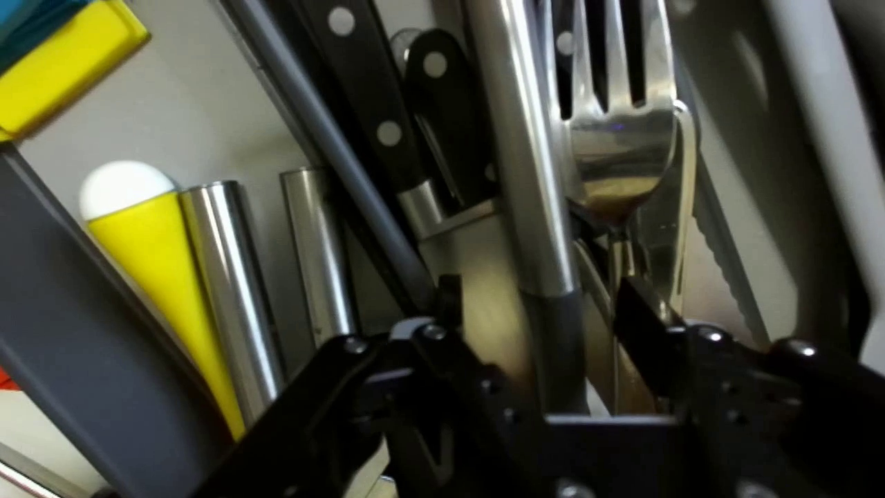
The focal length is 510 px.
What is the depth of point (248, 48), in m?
0.17
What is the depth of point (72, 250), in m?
0.18
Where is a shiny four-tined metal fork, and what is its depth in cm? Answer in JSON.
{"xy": [618, 149], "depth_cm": 15.5}
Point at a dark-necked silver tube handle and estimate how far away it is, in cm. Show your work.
Location: (525, 160)
Edges: (506, 209), (564, 198)
Apparent span = √((564 - 506)² + (209 - 198)²) = 59 px
Actual span ≈ 1.7 cm
Depth = focal length × actual span / apparent span = 510 × 1.7 / 59 = 14.7 cm
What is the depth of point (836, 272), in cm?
21.4
